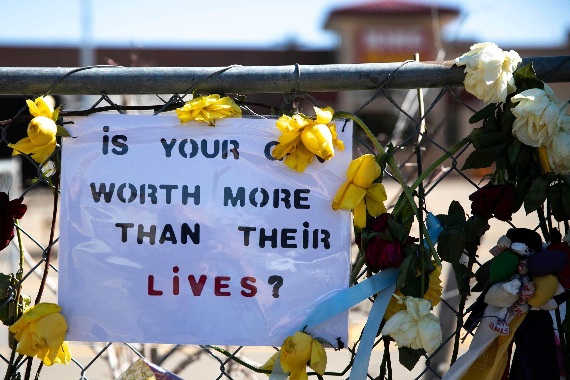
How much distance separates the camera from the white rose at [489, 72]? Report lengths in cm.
Approximately 61.0 centimeters.

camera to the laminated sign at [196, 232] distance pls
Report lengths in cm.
Approximately 64.4 centimeters.

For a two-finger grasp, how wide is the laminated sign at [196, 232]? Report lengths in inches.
Approximately 11.5 inches.

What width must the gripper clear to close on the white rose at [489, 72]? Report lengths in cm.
Approximately 6.1 centimeters.

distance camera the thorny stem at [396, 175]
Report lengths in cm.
Approximately 64.1 centimeters.

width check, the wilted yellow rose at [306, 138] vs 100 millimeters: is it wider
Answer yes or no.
No.

